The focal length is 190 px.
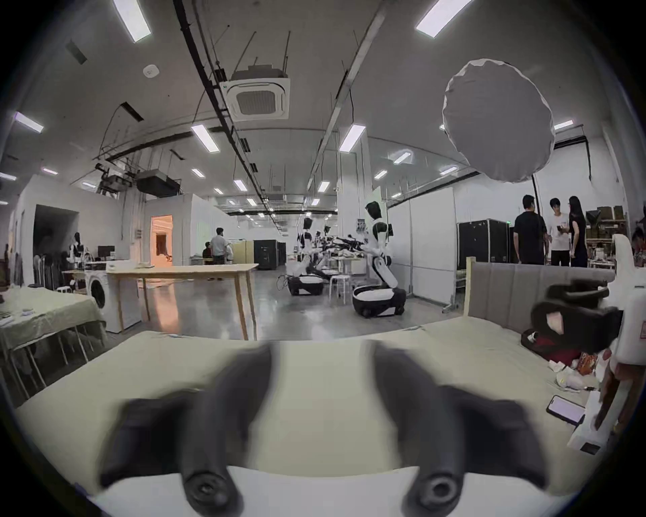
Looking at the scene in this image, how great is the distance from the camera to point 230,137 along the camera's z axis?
3.536m

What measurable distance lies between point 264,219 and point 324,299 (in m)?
5.718

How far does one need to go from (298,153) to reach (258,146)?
170.7cm

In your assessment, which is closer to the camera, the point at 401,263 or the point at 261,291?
the point at 401,263

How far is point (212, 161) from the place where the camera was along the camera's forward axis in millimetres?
6527

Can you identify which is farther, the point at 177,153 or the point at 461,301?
the point at 177,153

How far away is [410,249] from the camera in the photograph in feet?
10.729

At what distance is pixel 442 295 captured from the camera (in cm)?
251.7

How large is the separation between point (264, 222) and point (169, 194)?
13.740 feet

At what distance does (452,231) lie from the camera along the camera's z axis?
7.569 feet

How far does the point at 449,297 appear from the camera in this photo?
2.382 metres

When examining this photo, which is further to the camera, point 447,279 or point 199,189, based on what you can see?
point 199,189

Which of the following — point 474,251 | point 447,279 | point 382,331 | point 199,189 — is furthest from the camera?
point 199,189

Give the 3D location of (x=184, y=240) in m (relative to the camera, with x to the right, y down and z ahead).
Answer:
(-4.844, -0.651, 5.530)

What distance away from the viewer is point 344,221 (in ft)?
19.452

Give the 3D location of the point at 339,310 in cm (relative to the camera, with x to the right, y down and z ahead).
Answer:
(24.4, 77.3, 280.2)

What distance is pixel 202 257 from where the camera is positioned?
560.6cm

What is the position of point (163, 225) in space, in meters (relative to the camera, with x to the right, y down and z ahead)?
(-5.886, -1.236, 5.399)

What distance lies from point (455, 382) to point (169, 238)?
790.4 cm

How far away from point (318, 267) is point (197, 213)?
196.34 inches

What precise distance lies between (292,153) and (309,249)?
556.5 cm

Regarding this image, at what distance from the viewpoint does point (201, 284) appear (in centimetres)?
490.7

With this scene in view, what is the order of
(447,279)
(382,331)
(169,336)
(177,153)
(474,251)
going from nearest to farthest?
1. (169,336)
2. (382,331)
3. (447,279)
4. (474,251)
5. (177,153)
